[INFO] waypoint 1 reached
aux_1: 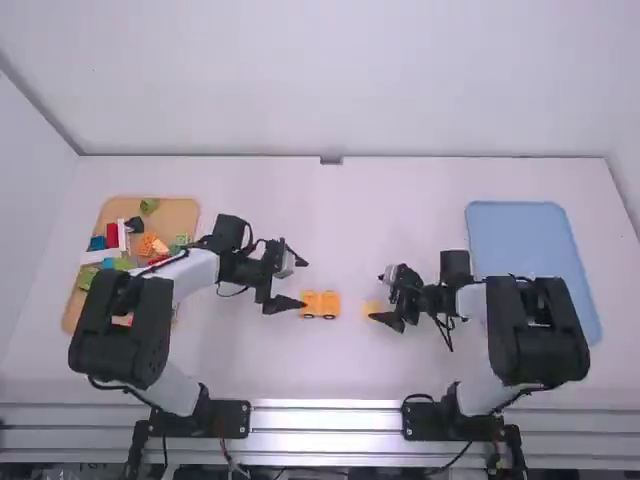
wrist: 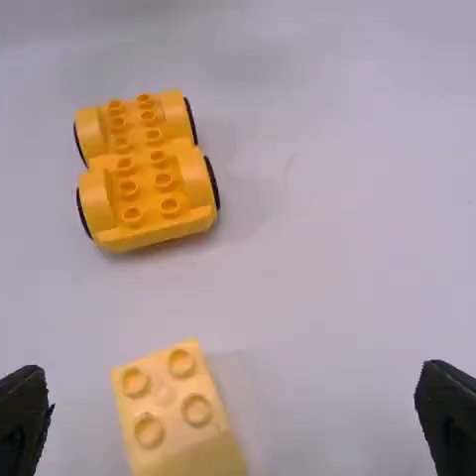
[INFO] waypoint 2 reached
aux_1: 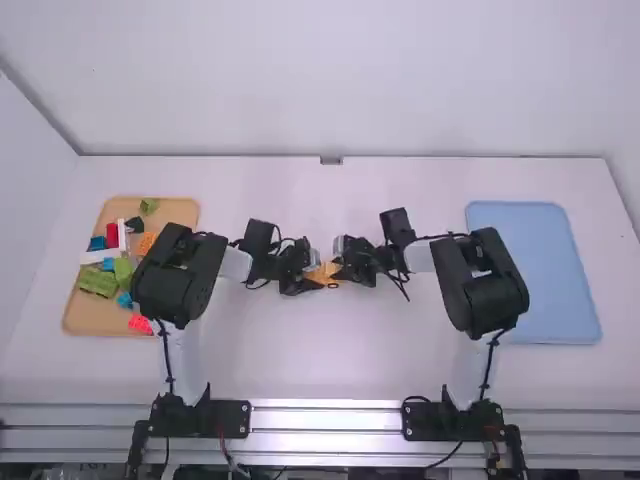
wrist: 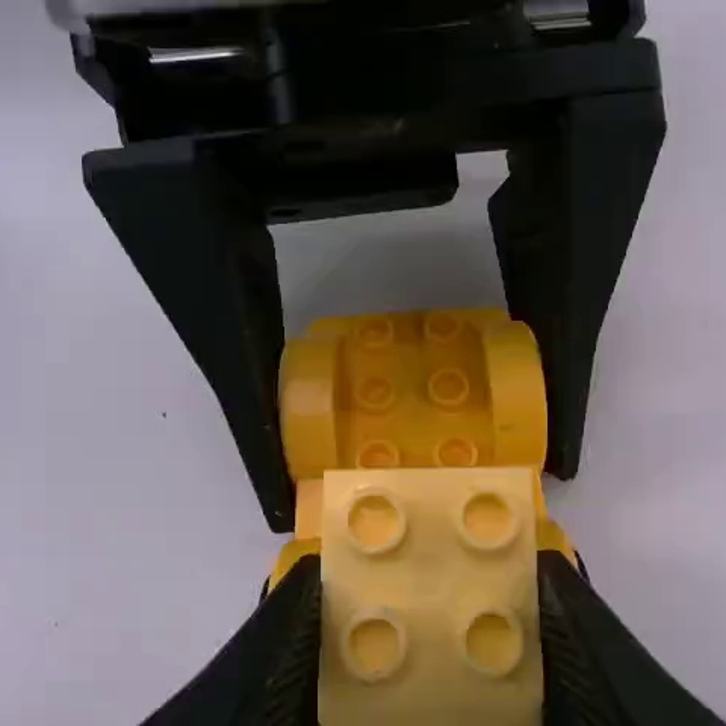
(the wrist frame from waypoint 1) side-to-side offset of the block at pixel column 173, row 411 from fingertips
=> left by 0.7 in
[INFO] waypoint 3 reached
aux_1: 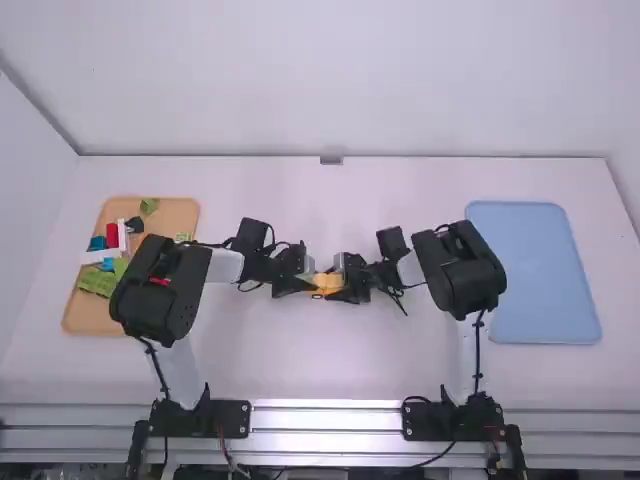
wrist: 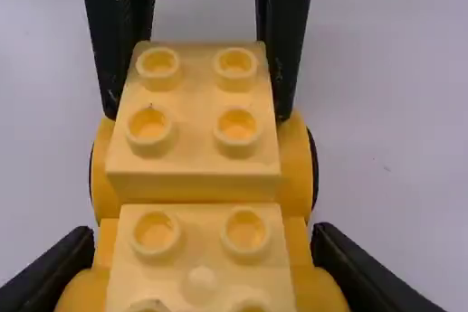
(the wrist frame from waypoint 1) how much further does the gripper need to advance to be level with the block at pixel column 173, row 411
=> 0.6 in
